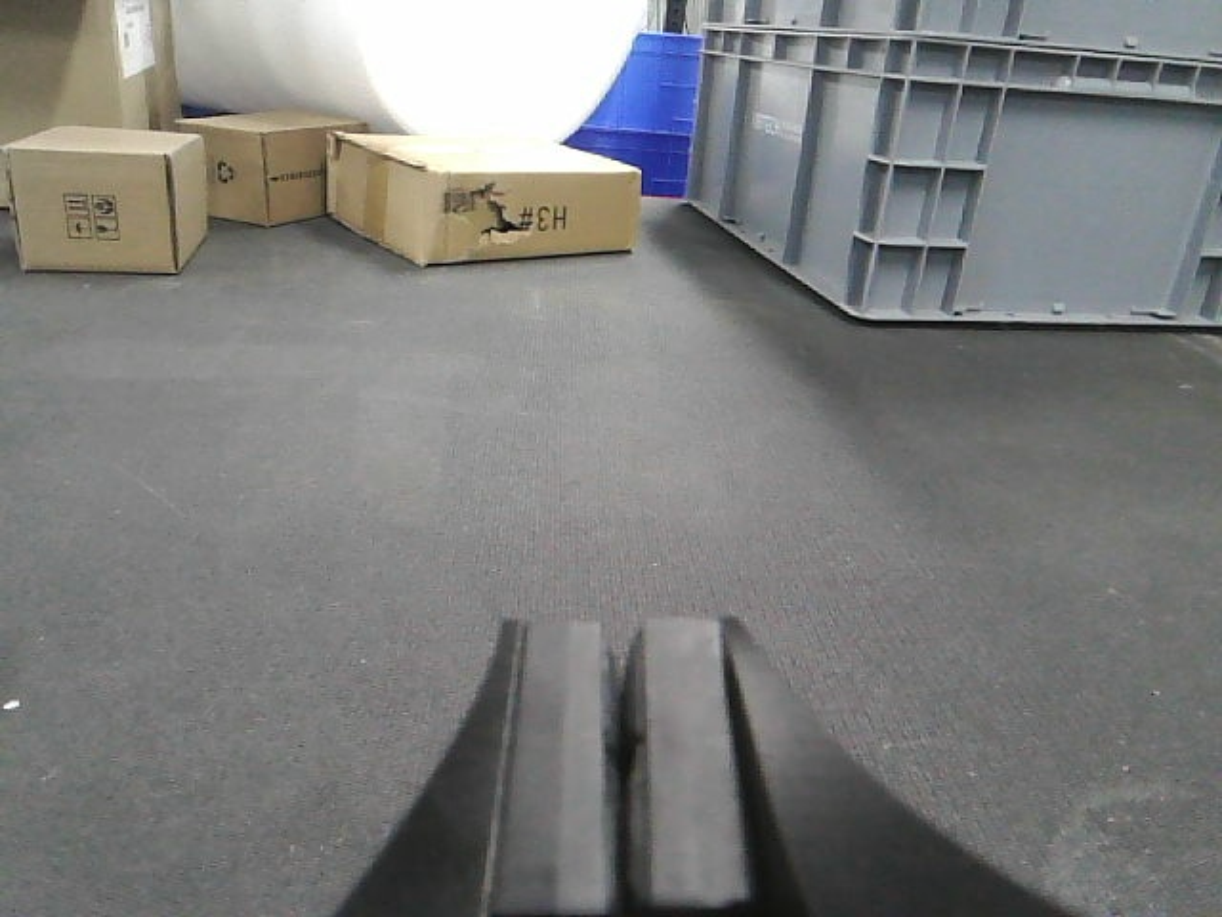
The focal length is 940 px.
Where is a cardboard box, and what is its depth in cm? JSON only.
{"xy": [434, 199], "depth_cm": 85.4}
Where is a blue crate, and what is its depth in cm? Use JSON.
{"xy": [659, 153], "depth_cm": 154.9}
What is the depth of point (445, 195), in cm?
85.8
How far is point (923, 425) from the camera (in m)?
0.611
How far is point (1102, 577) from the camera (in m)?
0.447
